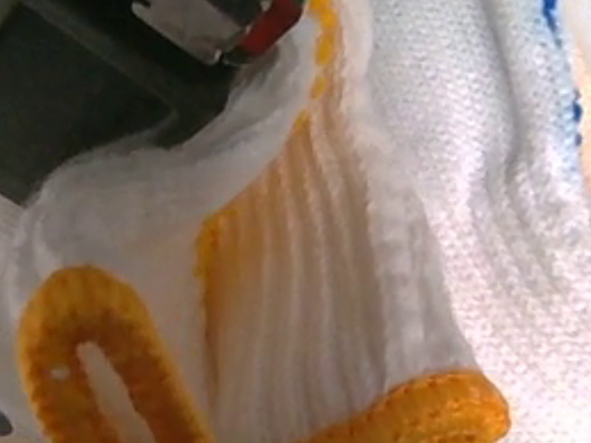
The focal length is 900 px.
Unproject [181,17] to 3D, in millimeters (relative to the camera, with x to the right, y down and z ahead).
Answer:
(-10, -18, 80)

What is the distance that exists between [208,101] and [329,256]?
0.082 ft

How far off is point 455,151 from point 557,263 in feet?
0.077

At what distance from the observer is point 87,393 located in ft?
0.270

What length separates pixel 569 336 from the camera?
128 mm

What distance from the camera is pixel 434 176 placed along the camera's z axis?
13.9 cm

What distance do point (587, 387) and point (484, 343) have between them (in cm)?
1.5

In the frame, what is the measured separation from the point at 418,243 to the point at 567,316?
0.107 feet

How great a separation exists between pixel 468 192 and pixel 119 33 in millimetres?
67

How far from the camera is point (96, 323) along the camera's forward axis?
0.264ft

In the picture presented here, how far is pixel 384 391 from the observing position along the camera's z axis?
9.6cm

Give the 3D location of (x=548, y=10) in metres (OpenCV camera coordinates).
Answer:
(0.037, -0.031, 0.139)

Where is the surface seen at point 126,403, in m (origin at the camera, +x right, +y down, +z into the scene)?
(-0.017, 0.018, 0.088)

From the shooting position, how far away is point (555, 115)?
0.134 meters

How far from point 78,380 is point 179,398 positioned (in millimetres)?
11

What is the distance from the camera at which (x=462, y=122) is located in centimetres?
13.9

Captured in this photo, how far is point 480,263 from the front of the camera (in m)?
0.135

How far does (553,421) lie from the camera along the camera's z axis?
0.130 meters
